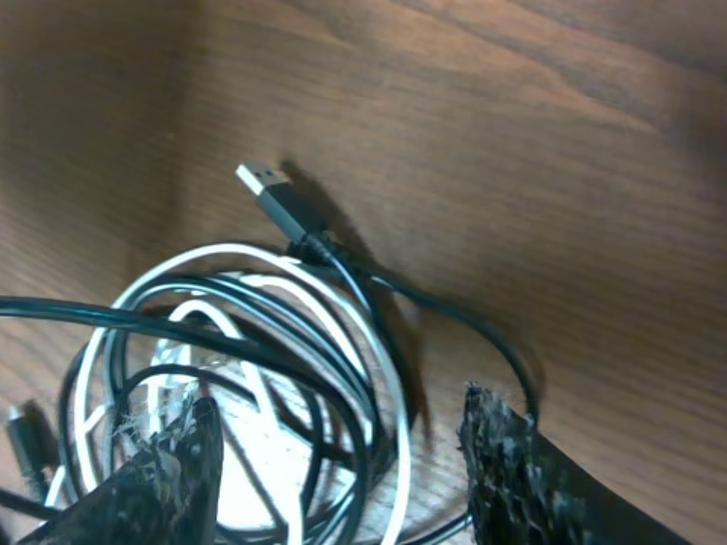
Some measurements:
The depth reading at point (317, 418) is 165 millimetres.
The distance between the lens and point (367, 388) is 163 millimetres.
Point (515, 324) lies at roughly 162 millimetres from the camera.
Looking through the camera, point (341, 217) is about 176 millimetres away.
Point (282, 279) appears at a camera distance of 173 millimetres.
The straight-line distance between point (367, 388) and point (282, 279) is 48 millimetres.
